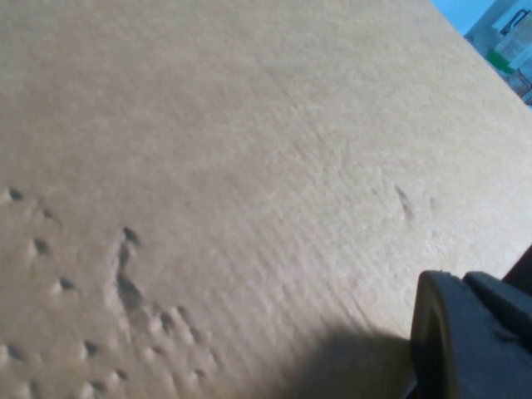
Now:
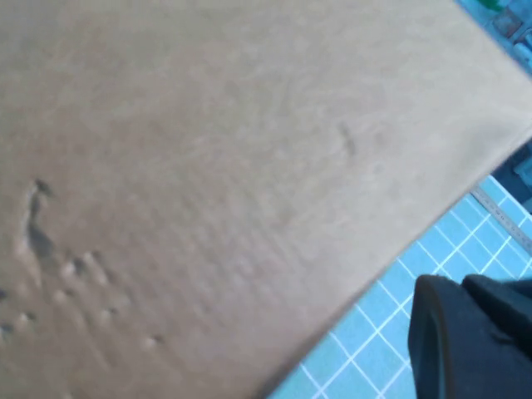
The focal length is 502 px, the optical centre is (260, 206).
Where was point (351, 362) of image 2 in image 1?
out of view
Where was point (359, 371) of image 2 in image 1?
out of view
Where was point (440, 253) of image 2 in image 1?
hidden
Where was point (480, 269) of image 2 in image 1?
hidden
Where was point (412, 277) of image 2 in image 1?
hidden
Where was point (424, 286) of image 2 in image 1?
on the gripper
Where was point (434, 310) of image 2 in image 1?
on the gripper
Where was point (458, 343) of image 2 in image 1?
on the gripper
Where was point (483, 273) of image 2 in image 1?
hidden
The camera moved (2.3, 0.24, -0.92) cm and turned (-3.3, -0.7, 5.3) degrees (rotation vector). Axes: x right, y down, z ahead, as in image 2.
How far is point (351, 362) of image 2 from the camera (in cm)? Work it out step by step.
Match in image 1: out of view, so can't triangulate
Depth ~ 44.0 cm
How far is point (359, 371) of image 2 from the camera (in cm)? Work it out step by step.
Match in image 1: out of view, so can't triangulate
Depth ~ 43.8 cm
